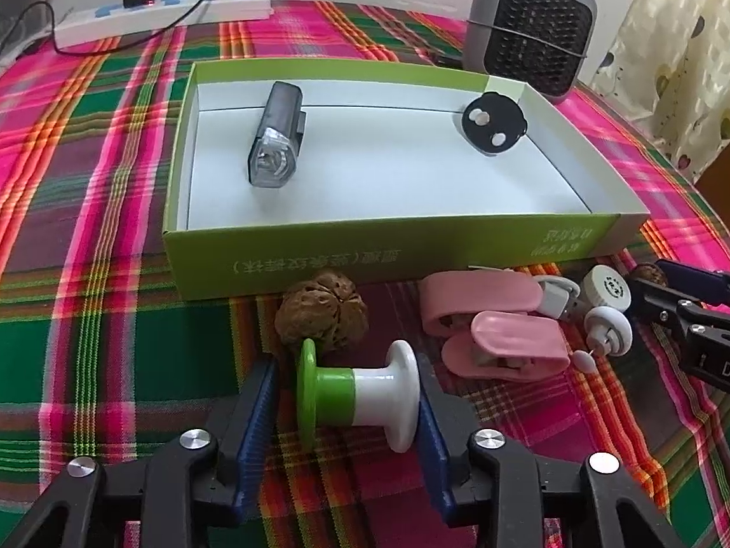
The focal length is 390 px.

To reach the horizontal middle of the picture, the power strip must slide right.
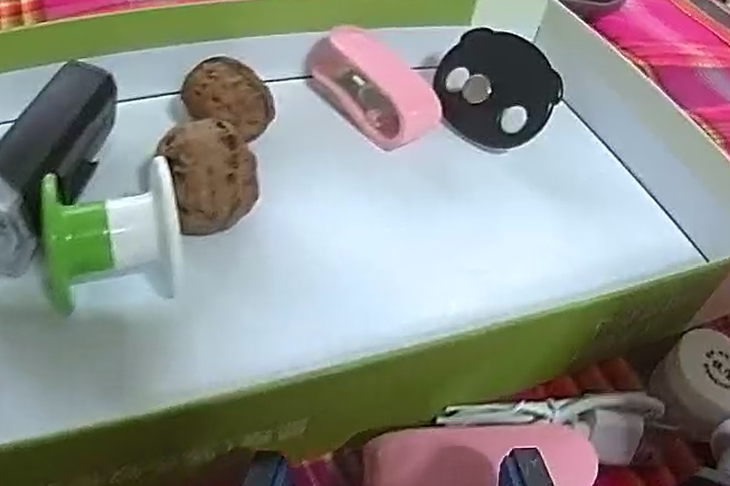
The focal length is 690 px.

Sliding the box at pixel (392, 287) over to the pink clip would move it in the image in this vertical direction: up.
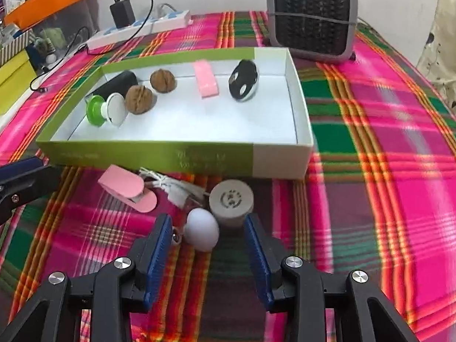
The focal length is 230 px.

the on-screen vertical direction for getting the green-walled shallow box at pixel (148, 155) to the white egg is down
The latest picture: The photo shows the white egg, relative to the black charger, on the right.
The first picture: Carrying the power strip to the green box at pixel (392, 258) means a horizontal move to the right in the frame.
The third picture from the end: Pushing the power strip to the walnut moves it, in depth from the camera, closer
